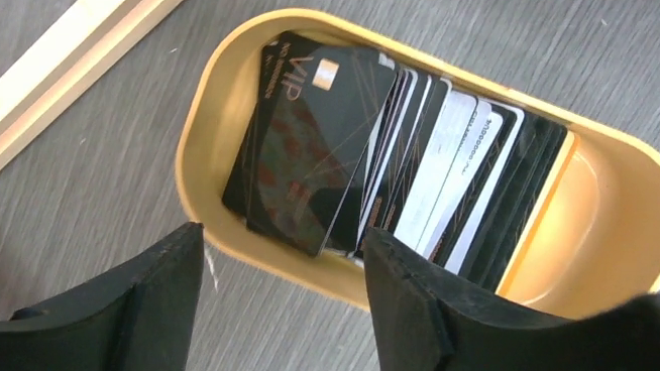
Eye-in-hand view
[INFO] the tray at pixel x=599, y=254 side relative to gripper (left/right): right
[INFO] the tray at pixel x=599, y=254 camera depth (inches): 7
